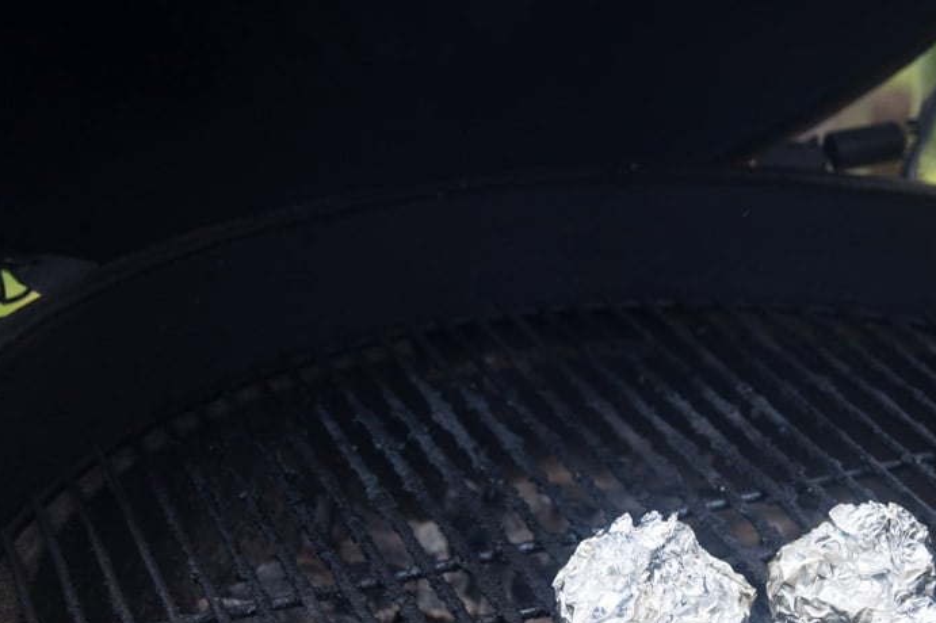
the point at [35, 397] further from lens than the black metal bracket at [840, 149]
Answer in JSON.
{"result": false}

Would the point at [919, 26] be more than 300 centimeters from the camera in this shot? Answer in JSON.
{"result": false}

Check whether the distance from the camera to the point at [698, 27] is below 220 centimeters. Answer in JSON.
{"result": true}

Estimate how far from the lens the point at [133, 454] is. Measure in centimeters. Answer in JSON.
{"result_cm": 94.1}

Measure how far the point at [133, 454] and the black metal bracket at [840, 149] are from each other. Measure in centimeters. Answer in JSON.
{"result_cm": 35.5}

